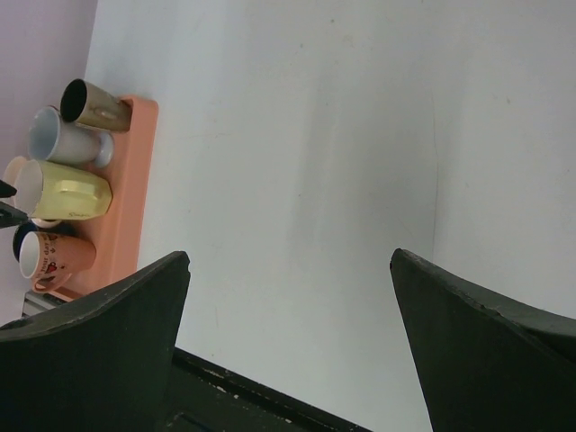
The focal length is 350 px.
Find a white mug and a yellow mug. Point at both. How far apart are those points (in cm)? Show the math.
White mug: at (57, 141), depth ≈ 49.8 cm
Yellow mug: at (55, 191), depth ≈ 48.2 cm
Gap across the image ≈ 7.3 cm
Depth gap = 49.8 − 48.2 = 1.6 cm
Total distance = √(gap across the image² + depth gap²) = √(7.3² + 1.6²) = 7.5 cm
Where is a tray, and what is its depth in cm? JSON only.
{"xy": [114, 231], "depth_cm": 56.5}
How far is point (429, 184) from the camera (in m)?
0.35
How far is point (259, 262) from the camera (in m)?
0.45
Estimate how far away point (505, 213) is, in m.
0.32
